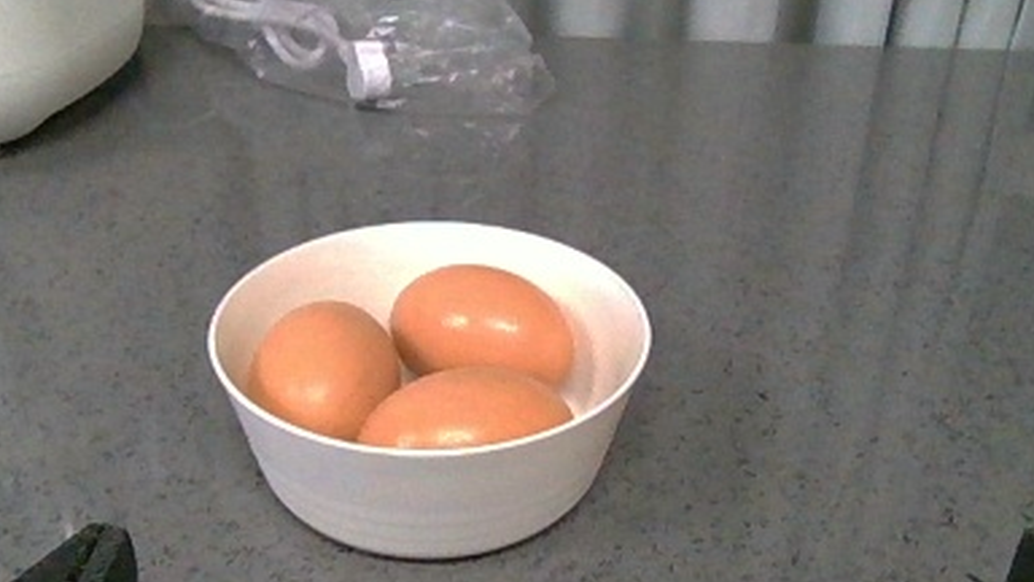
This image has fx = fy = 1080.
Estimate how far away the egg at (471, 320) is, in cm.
32.1
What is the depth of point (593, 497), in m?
0.302
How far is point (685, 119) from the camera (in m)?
0.567
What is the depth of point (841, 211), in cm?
47.0
